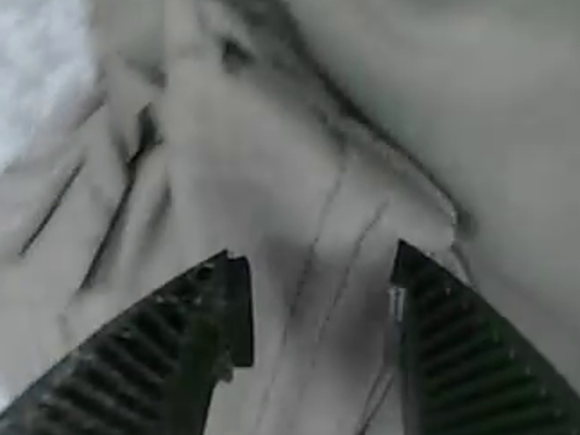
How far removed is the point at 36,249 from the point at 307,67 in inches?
2.39

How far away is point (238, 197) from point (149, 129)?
0.018 m

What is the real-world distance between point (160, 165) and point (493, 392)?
0.065m

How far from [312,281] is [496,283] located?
0.031 meters

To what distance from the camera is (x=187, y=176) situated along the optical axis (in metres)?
0.132

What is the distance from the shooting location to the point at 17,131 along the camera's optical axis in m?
0.137

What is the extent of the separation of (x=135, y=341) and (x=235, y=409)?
0.165 feet

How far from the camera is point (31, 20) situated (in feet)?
0.411

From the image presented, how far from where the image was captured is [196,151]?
129mm

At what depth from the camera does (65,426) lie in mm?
95

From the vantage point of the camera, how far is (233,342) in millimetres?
128

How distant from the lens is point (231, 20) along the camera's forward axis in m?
0.116

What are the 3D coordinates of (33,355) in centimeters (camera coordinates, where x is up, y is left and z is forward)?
(-2.6, 4.9, 15.9)

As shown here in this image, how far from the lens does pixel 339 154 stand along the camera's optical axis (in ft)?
0.411

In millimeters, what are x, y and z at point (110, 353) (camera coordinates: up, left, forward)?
(-17, 23, 106)

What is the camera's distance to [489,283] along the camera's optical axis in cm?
13.7

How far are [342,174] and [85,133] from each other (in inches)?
1.71

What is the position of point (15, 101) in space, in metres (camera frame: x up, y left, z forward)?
(0.019, 0.045, 0.134)
